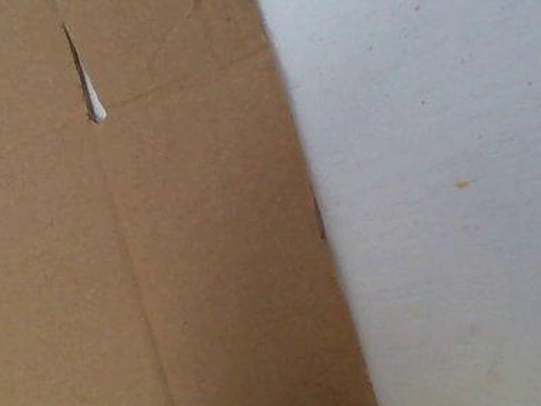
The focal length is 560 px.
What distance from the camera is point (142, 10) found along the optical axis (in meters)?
0.106

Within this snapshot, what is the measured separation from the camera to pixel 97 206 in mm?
112

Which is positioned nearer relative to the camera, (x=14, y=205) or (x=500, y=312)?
(x=500, y=312)

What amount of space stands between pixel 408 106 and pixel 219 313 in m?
0.049

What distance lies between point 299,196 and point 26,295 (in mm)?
68

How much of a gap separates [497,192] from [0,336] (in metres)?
0.109

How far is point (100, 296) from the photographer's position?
11.3 centimetres

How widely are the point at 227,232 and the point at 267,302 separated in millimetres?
14

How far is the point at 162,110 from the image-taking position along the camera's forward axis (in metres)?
0.104

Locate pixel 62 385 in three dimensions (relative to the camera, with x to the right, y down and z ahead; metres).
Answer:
(-0.045, 0.039, 0.119)

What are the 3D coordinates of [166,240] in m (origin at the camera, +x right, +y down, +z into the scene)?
(-0.019, 0.007, 0.105)

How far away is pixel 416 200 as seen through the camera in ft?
0.281

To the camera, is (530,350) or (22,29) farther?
(22,29)

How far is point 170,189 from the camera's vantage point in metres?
0.104

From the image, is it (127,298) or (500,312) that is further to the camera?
(127,298)

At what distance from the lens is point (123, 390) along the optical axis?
11.1cm

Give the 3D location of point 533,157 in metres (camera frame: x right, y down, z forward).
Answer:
(0.038, -0.006, 0.078)

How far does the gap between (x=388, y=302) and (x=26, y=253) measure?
7.9 cm

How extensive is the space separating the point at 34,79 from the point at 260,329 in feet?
0.226

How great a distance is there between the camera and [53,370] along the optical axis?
119 millimetres

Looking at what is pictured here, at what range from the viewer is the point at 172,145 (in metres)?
0.104
